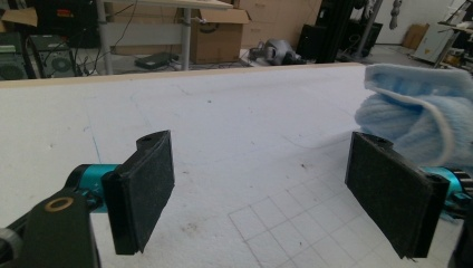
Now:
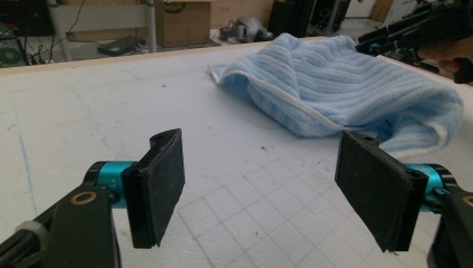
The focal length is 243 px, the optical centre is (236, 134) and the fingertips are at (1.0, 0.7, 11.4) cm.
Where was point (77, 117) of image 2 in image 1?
[137, 124]
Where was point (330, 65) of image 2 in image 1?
[364, 91]
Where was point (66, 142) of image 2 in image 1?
[130, 145]
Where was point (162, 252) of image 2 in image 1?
[218, 250]
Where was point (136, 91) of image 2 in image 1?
[185, 104]
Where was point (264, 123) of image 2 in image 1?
[304, 143]
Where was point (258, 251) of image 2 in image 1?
[302, 260]
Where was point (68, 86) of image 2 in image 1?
[128, 96]
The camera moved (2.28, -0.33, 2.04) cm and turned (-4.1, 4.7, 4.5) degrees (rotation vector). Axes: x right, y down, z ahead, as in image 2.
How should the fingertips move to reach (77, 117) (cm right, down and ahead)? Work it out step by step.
Same point in image 1: (137, 124)
Lens distortion: small
Without the rotation = (137, 124) rotated by (4.1, -4.7, -4.5) degrees = (111, 115)
Parallax in x = 111 - 77 = 34 px
Pixels from centre = 111 - 236 = -125 px
Depth = (focal length × move right - pixels from centre × move ahead) / parallax = (243 × 2.28 - (-125) × 2.04) / 34 = (554.04 - (-255)) / 34 = 809.04 / 34 = 23.8 cm
Right of the camera = (x - centre x) × depth / focal length = (77 - 236) × 23.8 / 243 = -15.6 cm
Down from the camera = (y - centre y) × depth / focal length = (117 - 134) × 23.8 / 243 = -1.7 cm
Offset = (right, down, depth) - fingertips = (-15.6, -1.7, 23.8) - (1.0, 0.7, 11.4) = (-16.6, -2.4, 12.4) cm
Between the fingers? no
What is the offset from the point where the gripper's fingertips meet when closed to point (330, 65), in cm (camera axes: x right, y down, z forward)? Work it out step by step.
Same point in image 1: (364, 91)
Lens distortion: small
Without the rotation = (364, 91) rotated by (4.1, -4.7, -4.5) degrees = (337, 66)
Parallax in x = 337 - 330 = 7 px, too small to triangulate
Depth ≈ 31.6 cm
Right of the camera = (x - centre x) × depth / focal length = (330 - 236) × 31.6 / 243 = 12.2 cm
Down from the camera = (y - centre y) × depth / focal length = (65 - 134) × 31.6 / 243 = -9.0 cm
Offset = (right, down, depth) - fingertips = (12.2, -9.0, 31.6) - (1.0, 0.7, 11.4) = (11.2, -9.7, 20.2) cm
Between the fingers? no
